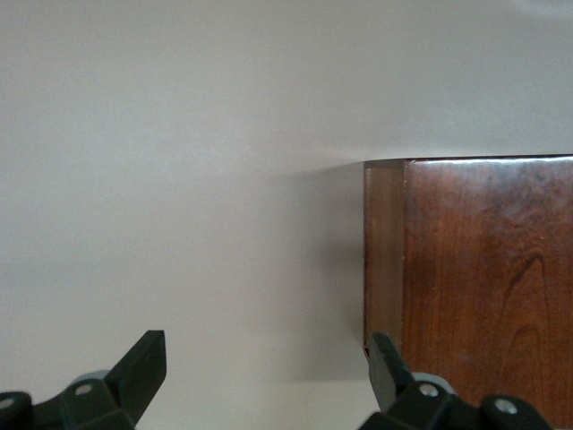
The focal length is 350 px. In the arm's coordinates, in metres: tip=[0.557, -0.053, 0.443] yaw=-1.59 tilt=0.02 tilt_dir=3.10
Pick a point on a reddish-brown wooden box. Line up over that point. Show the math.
Reddish-brown wooden box: pixel (483, 279)
Where the gripper would land: (283, 226)
Error right in the image ~ 0.238 m
Error up in the image ~ -0.041 m
Image right, in the arm's axes = (cos(yaw), sin(yaw)) = (cos(-1.59), sin(-1.59)) = (-0.019, -1.000)
Image up, in the arm's axes = (-sin(yaw), cos(yaw)) = (1.000, -0.019)
Move = error right * image right + error up * image up = 0.238 * (-0.019, -1.000) + (-0.041) * (1.000, -0.019) = (-0.046, -0.237) m
Target = tip + move = (0.557, -0.053) + (-0.046, -0.237) = (0.511, -0.290) m
Distance to move = sqrt((-0.046)**2 + (-0.237)**2) = 0.241 m
Lined up already (within 0.02 m)? 0.241 >= 0.02, so no
